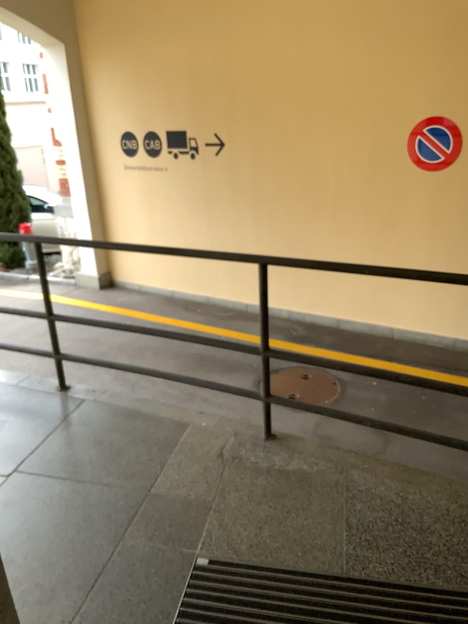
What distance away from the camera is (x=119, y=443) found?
260 centimetres

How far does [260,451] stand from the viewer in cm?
250

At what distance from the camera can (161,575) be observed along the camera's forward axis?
1.86m

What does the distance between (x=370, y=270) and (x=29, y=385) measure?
7.22 ft

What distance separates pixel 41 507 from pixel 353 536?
1.28m

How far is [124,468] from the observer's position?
2418 millimetres

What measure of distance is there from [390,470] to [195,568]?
3.18 ft

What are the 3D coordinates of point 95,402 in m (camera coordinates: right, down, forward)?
(-0.79, 0.56, 3.01)

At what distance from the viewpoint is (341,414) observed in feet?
7.24

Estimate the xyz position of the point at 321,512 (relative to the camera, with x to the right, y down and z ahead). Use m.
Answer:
(0.36, 0.83, 2.11)

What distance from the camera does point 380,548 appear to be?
75.4 inches

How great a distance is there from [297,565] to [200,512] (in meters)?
0.46

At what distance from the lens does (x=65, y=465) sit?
2449 millimetres

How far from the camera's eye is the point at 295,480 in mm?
2295

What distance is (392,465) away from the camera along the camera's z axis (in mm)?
2371

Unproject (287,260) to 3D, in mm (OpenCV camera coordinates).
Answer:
(232, -188, 2219)

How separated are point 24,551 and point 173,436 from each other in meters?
0.87
